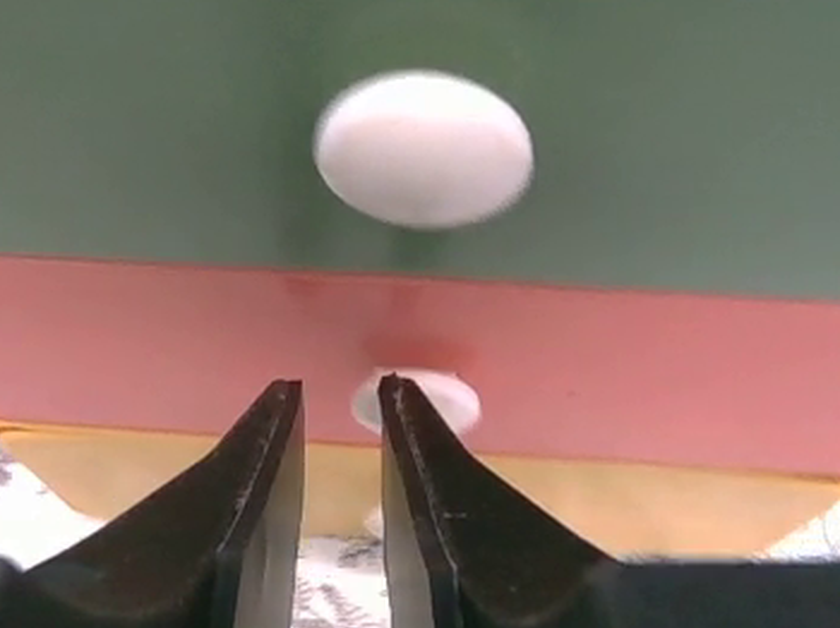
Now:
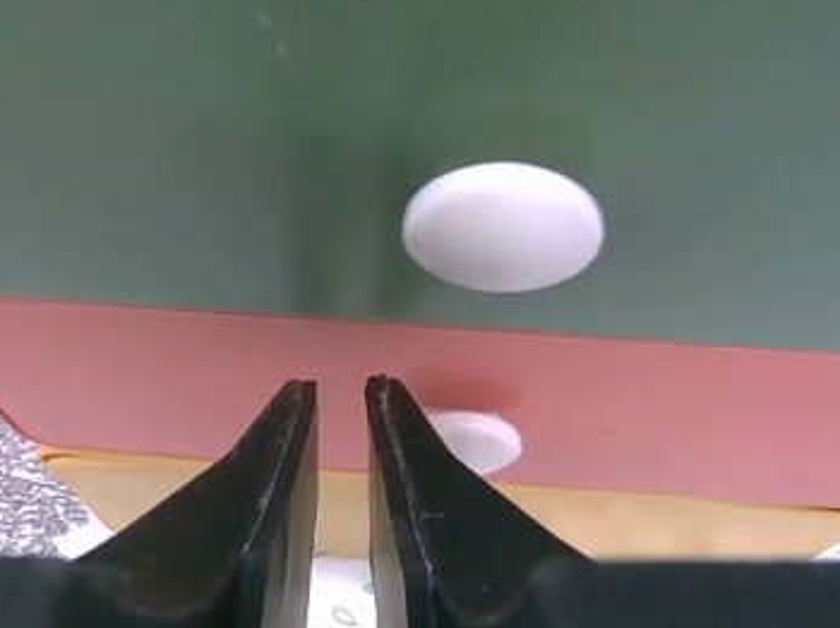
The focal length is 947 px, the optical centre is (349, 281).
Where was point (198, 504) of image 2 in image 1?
on the gripper
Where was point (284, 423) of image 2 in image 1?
on the gripper
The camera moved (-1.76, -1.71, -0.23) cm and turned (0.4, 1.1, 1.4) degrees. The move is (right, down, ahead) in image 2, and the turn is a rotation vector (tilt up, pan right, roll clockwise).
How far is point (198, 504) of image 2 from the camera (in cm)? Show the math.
Same point in image 1: it moves with the camera, so can't triangulate
Depth by eye: about 9.4 cm
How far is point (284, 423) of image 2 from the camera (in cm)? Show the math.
Same point in image 1: it moves with the camera, so can't triangulate
Depth by eye: about 12.3 cm
